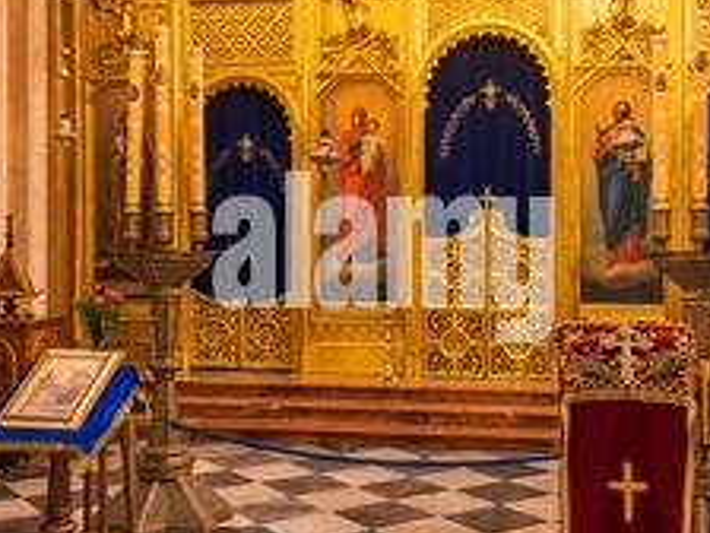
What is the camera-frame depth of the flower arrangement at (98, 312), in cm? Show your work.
Opposite edges: (101, 284), (101, 348)
True span across the line of sight ≈ 32.1 cm
Span in the image = 348 - 284 = 64 px
Focal length ≈ 990 px
Depth = focal length · true span / span in the image = 990 · 32.1 / 64 = 496.5 cm
